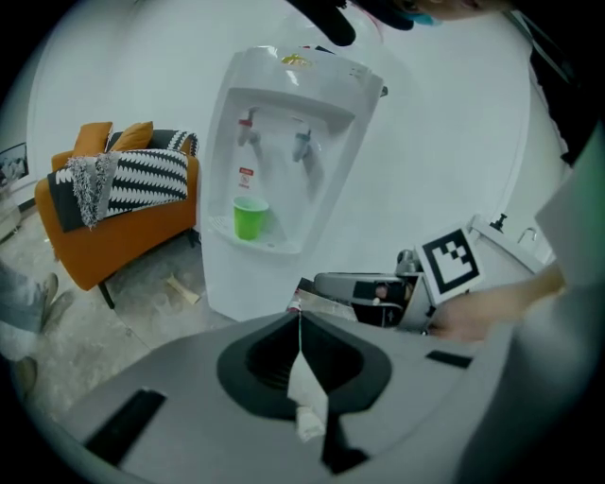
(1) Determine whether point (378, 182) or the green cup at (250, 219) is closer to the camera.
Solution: The green cup at (250, 219).
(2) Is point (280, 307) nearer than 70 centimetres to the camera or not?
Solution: Yes.
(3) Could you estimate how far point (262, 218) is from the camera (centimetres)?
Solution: 27.9 centimetres.
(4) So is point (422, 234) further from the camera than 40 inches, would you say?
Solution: No.
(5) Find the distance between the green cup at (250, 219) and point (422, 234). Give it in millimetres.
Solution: 715 millimetres.
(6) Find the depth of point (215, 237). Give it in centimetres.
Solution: 34.1 centimetres.
